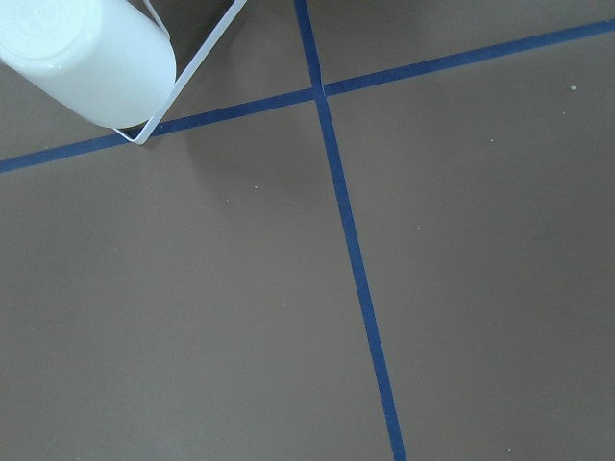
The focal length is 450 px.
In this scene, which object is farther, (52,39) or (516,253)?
(516,253)

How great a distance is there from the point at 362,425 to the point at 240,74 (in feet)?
1.000

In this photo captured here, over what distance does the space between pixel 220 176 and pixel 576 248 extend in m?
0.293

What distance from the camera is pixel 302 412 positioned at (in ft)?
1.211

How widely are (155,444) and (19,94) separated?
1.028 feet

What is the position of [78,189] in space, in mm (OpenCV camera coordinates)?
(-191, -36, 371)

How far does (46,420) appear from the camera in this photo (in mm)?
377

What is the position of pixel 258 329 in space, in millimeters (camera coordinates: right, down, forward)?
(-41, 80, 369)

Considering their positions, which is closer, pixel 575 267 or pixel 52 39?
pixel 52 39

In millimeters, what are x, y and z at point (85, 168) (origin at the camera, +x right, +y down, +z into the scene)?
(-185, -54, 370)

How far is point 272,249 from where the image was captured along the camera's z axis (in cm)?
36.7

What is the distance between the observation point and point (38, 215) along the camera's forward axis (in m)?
0.373

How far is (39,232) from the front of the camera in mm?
373

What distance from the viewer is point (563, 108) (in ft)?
1.167

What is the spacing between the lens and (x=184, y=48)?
36.3 cm

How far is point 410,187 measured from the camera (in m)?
0.362

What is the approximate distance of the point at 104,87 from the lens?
233 millimetres

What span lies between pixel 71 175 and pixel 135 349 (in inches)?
6.07

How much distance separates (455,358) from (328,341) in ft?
0.344

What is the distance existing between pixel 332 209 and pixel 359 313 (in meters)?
0.088

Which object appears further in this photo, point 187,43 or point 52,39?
point 187,43
